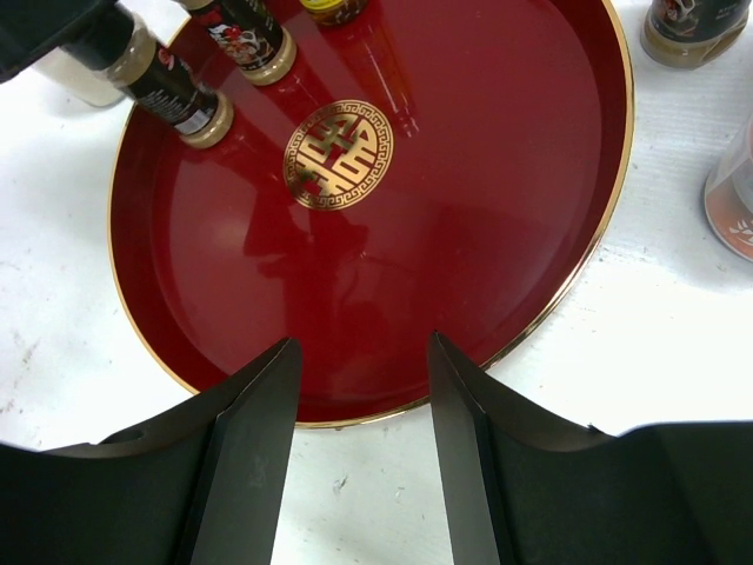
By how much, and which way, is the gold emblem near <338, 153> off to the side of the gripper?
1.7 centimeters left
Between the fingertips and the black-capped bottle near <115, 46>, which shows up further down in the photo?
the fingertips
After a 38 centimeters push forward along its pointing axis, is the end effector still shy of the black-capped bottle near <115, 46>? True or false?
false
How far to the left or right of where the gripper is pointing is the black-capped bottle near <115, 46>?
12.5 centimeters left
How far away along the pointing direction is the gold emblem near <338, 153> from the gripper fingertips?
15.0 centimeters
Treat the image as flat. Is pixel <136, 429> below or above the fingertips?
below
